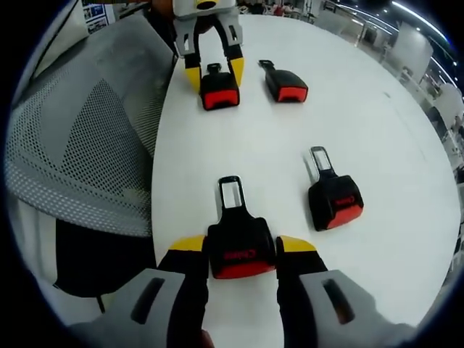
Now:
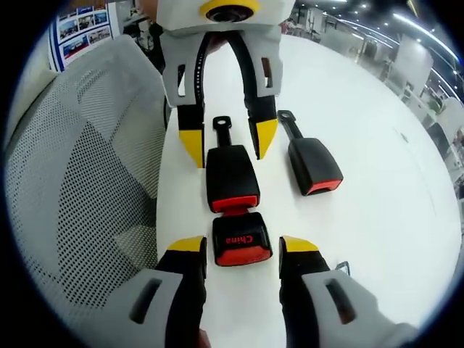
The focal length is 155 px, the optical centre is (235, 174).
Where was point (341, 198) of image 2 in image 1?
[311, 109]
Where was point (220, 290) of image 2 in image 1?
[205, 164]
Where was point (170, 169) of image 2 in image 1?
[174, 95]
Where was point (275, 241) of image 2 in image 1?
[253, 128]
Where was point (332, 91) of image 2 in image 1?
[312, 53]
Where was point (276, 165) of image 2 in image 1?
[255, 88]
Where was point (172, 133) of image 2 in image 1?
[176, 77]
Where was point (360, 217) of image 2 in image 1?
[334, 127]
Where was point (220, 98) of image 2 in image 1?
[214, 56]
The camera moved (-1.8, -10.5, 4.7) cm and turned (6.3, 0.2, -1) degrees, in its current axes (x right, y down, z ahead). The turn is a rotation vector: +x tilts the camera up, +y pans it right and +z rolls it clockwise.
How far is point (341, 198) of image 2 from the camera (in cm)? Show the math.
Match in image 1: (311, 109)
Lens distortion: too large to triangulate
Estimated depth ≈ 16.8 cm
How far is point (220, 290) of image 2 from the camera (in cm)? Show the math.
Match in image 1: (205, 164)
Lens distortion: too large to triangulate
Estimated depth ≈ 11.8 cm
